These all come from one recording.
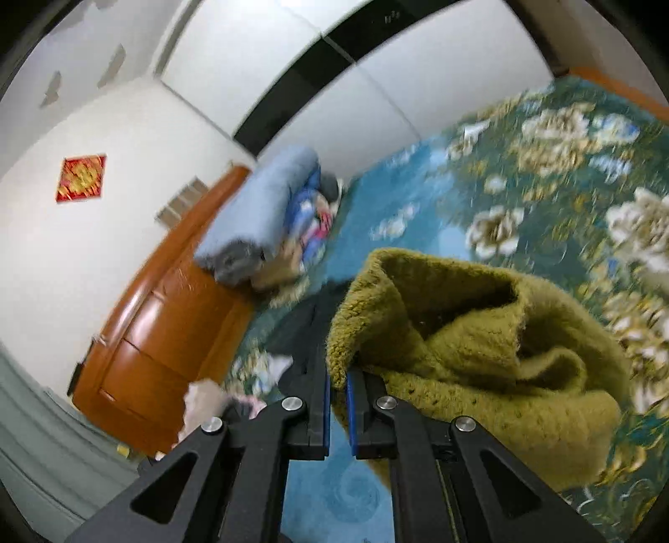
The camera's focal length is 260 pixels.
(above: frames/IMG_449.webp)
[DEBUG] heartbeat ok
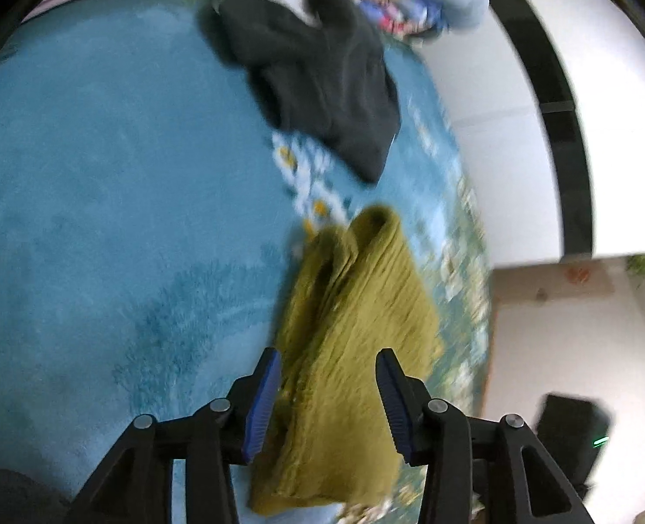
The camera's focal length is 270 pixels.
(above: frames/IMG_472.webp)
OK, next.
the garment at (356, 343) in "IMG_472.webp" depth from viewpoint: 0.208 m
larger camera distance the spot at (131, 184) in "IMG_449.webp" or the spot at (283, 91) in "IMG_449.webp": the spot at (283, 91) in "IMG_449.webp"
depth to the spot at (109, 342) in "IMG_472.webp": 0.115 m
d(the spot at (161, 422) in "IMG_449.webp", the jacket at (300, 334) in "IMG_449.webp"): 0.819 m
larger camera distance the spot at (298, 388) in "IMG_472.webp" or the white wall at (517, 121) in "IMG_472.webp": the white wall at (517, 121) in "IMG_472.webp"
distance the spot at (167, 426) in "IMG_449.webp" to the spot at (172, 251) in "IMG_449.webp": 0.848 m
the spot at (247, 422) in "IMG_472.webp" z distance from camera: 0.067 m
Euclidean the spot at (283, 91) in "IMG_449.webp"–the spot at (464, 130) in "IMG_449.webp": 1.149 m
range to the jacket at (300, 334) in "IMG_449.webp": 0.684 m
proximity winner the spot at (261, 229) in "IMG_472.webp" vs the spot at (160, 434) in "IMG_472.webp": the spot at (160, 434) in "IMG_472.webp"
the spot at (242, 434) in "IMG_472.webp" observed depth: 0.063 m
